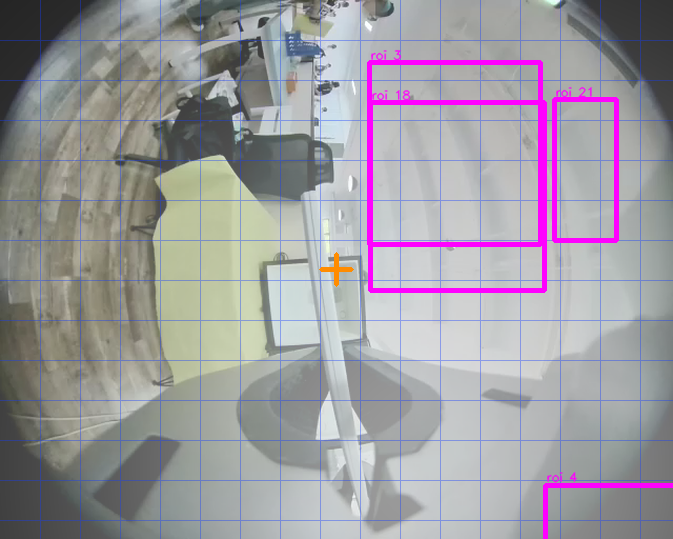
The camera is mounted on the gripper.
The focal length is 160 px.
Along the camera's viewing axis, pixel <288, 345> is 0.67 m out.
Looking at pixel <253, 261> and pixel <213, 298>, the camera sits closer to pixel <213, 298>.
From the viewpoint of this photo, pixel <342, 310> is 0.92 m away.
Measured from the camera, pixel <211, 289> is 0.43 m away.
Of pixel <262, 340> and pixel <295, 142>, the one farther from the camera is pixel <295, 142>.
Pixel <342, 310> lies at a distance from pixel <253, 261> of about 0.55 m.
